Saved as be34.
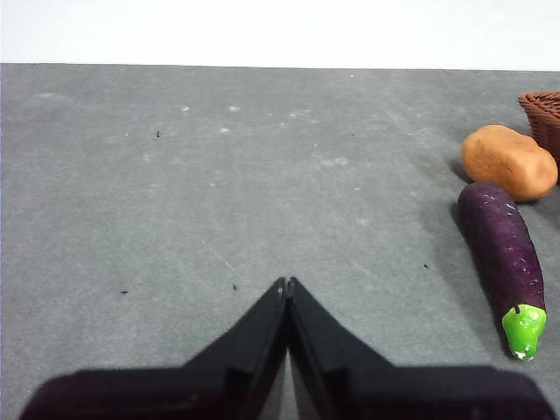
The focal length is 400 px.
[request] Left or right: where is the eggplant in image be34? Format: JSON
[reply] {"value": "right"}
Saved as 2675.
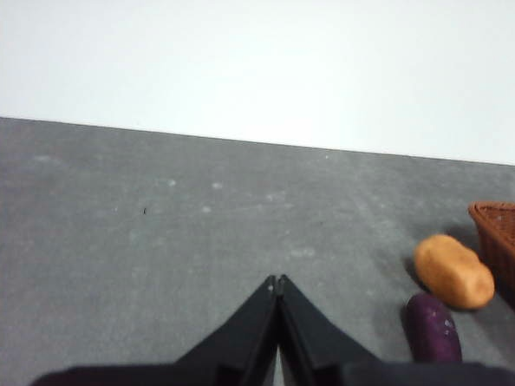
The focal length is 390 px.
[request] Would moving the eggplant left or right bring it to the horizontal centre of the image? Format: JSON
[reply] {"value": "left"}
